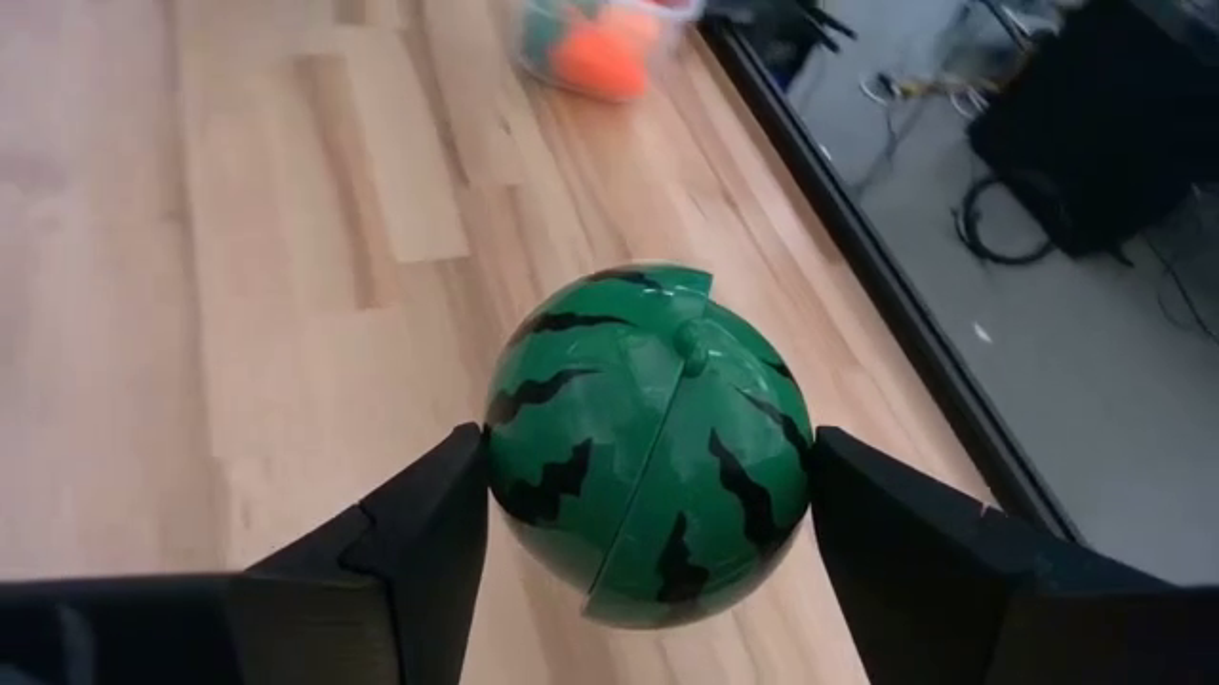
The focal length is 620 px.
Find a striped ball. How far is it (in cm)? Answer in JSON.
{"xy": [648, 442], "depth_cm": 8.9}
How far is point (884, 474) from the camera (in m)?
0.085
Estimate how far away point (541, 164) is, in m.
0.400
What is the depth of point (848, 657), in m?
0.287
